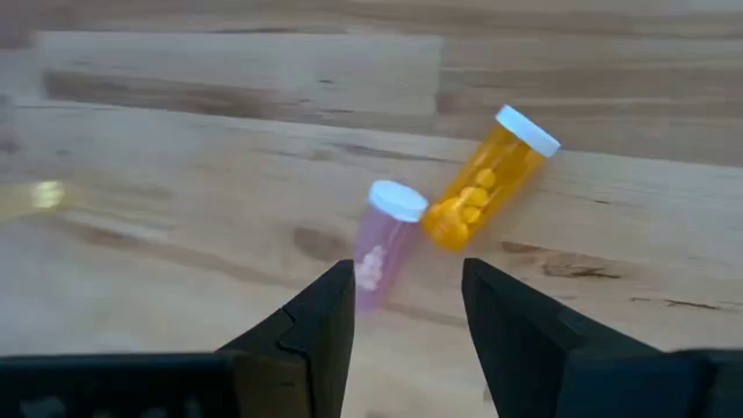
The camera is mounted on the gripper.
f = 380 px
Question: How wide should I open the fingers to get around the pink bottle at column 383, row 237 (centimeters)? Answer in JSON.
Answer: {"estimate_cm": 2.8}

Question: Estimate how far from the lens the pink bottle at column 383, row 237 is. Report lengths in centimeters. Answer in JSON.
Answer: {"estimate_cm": 19.6}

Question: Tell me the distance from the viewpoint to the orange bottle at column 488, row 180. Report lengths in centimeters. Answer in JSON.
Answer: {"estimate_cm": 16.1}

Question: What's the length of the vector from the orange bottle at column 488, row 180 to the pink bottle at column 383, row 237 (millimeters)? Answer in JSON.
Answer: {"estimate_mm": 62}

